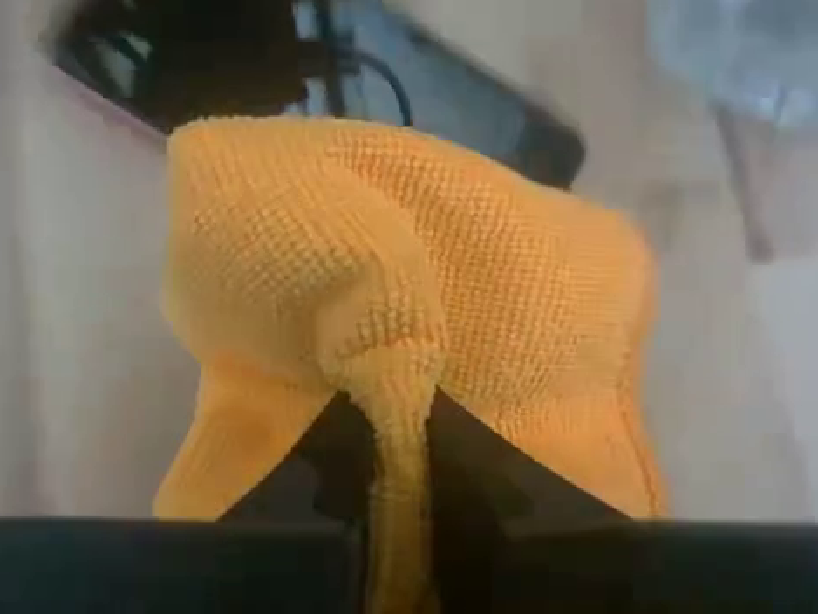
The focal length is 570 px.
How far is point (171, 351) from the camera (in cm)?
15.0
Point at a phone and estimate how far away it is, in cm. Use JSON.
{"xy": [189, 53], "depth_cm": 16.1}
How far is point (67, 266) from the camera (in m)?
0.149
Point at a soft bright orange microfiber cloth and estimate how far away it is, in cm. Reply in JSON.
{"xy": [389, 274], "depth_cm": 8.9}
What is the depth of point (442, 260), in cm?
9.7
